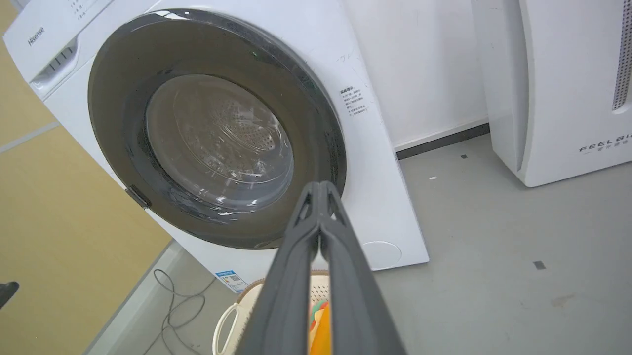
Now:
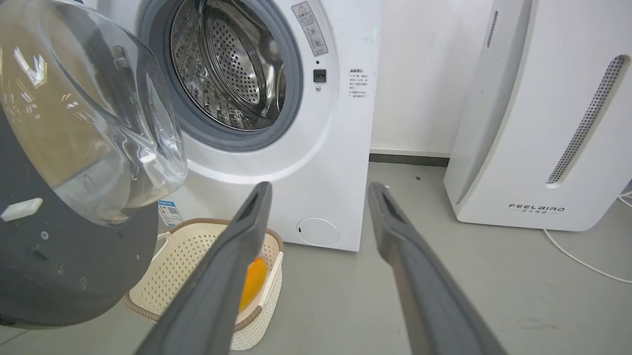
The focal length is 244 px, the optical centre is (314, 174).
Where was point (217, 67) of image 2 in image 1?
[229, 131]
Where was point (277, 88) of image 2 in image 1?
[283, 130]
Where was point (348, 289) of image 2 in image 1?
[433, 306]
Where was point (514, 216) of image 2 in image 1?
[592, 159]
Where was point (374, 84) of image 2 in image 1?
[370, 94]
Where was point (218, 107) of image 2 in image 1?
[241, 168]
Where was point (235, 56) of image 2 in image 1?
[240, 115]
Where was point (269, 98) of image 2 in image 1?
[281, 139]
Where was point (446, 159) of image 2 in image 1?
[486, 125]
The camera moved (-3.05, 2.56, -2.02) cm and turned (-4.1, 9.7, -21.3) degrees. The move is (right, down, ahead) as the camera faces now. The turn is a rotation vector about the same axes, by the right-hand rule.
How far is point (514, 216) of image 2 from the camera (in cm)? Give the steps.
Same point in image 1: (592, 159)
Lens distortion: too large to triangulate
Depth by eye ≈ 69.3 cm
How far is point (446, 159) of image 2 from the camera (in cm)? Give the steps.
Same point in image 1: (486, 125)
Lens distortion: small
Without the rotation = (486, 125) rotated by (4.1, -9.7, 21.3) degrees = (440, 166)
Disparity in y = 166 - 159 = 7 px, too small to triangulate
Depth by eye ≈ 99.7 cm
